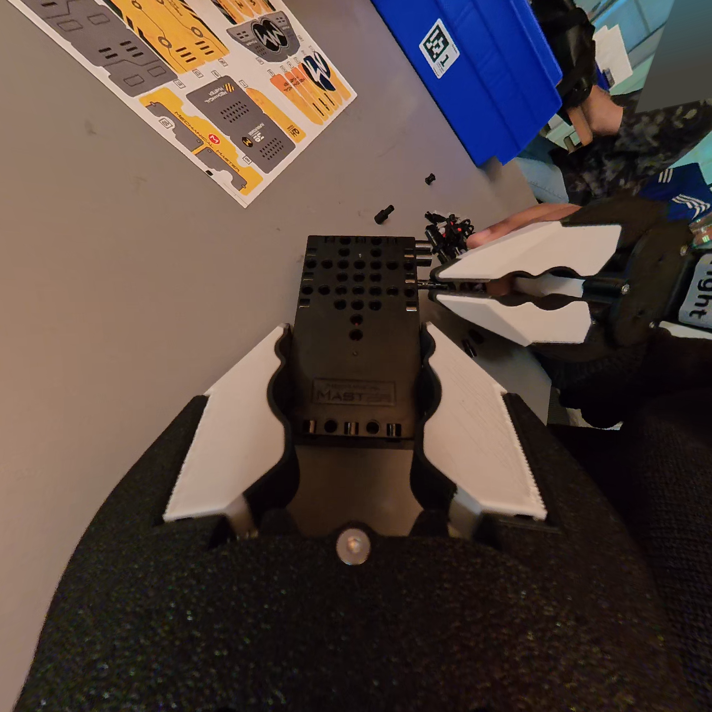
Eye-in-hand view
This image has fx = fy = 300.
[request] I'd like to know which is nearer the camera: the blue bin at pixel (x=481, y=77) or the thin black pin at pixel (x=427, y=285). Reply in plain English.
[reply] It's the thin black pin.
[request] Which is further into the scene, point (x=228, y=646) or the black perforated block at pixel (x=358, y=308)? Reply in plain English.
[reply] I think the black perforated block at pixel (x=358, y=308).
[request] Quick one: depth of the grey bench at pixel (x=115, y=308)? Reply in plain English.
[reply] I'd estimate 11.2 cm.
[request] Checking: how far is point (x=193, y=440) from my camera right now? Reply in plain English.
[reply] About 7.6 cm from the camera.
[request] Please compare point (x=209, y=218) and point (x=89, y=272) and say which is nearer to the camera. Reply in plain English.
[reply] Point (x=89, y=272) sits closer.
